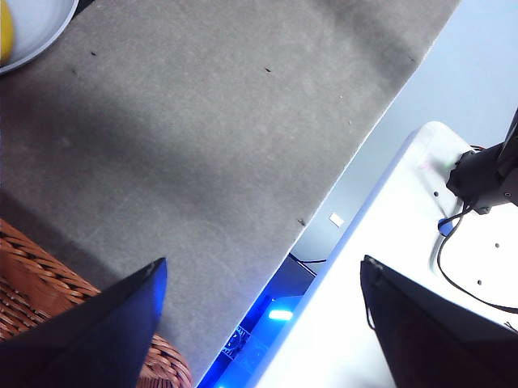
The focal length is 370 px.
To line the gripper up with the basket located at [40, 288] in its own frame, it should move 153 mm to the left and 77 mm down.
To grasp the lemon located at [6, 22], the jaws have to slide left.
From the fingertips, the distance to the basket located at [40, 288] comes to 198 mm.
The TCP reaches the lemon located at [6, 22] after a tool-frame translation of 204 mm to the left, 98 mm up and 201 mm forward.
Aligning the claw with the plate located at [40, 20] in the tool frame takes 199 mm to the left and 103 mm up.
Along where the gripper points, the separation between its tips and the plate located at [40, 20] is 246 mm.
